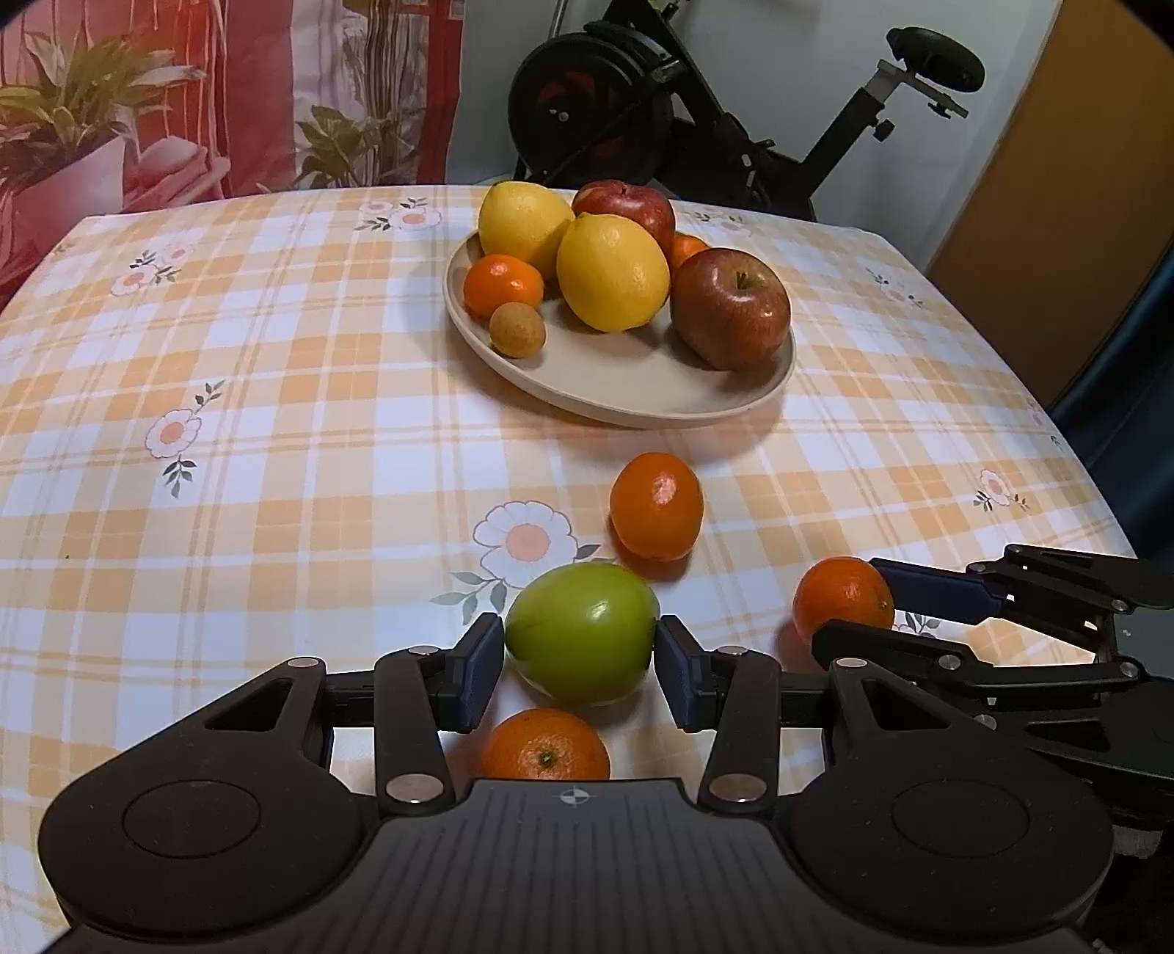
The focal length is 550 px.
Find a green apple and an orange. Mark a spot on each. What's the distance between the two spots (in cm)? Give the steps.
Green apple: at (580, 627), depth ≈ 14.3 cm
Orange: at (658, 505), depth ≈ 19.7 cm
Offset in the image plane ≈ 4.3 cm
Depth offset = 19.7 - 14.3 = 5.4 cm
Distance = sqrt(offset in the image plane^2 + depth offset^2) = sqrt(4.3^2 + 5.4^2) = 6.9 cm
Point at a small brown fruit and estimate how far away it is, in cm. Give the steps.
Pixel: (515, 326)
Edges: (489, 330), (544, 330)
Apparent size = 544 - 489 = 55 px
Physical size ≈ 2.7 cm
Depth = focal length * physical size / apparent size = 550 * 2.7 / 55 = 27.0 cm
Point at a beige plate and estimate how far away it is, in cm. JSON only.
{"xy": [633, 379], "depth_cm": 27.1}
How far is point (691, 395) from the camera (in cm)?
27.2
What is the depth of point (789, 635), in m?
0.207
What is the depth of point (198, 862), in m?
0.039
